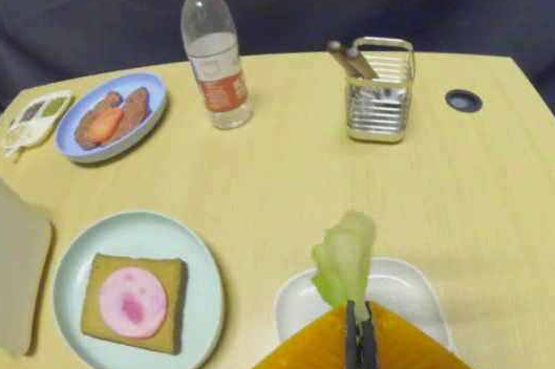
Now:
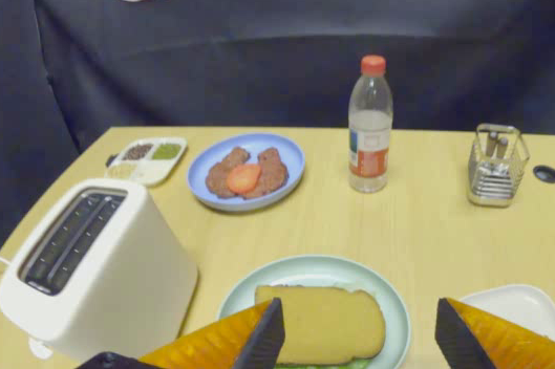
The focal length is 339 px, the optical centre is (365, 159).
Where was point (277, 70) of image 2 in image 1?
[163, 6]
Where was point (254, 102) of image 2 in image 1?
[145, 42]
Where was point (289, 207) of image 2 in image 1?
[143, 152]
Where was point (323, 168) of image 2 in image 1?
[187, 104]
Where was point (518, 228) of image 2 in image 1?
[409, 169]
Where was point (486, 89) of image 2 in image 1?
[400, 6]
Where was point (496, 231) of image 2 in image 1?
[376, 174]
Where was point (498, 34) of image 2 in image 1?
out of view
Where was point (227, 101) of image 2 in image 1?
[120, 45]
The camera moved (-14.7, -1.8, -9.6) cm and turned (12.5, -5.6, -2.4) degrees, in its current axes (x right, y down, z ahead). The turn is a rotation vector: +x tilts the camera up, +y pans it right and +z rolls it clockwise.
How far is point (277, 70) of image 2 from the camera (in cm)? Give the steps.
In image 1: (163, 6)
Lens distortion: too large to triangulate
Depth ≈ 74.4 cm
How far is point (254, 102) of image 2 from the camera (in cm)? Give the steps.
In image 1: (145, 42)
Lens distortion: too large to triangulate
Depth ≈ 78.2 cm
